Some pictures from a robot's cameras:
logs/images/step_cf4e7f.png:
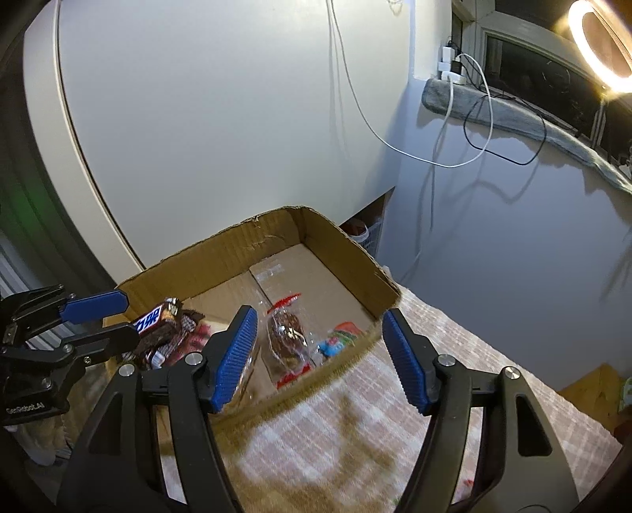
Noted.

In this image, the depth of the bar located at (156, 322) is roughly 149 millimeters.
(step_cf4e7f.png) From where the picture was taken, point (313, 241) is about 290 millimeters away.
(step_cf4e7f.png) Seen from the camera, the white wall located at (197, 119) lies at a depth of 214 millimeters.
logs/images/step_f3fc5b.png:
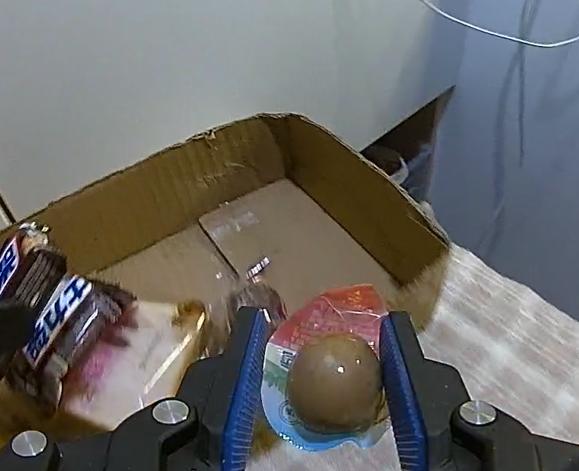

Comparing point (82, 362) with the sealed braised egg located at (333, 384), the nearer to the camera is the sealed braised egg located at (333, 384).
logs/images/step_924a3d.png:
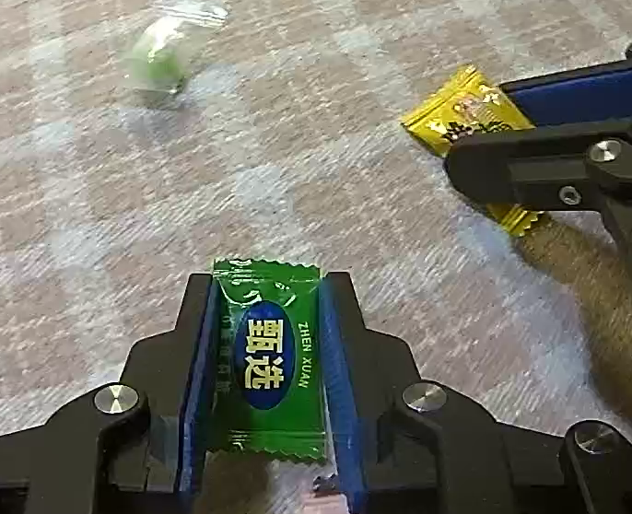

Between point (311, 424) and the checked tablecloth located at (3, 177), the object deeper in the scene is the checked tablecloth located at (3, 177).
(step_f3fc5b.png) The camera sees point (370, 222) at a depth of 285 millimeters.
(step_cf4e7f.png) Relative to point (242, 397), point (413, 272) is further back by 601 millimeters.
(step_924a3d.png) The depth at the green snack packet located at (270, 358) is 118 millimeters.
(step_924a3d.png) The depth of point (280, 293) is 123 millimeters.
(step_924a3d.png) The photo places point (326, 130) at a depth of 155 millimeters.
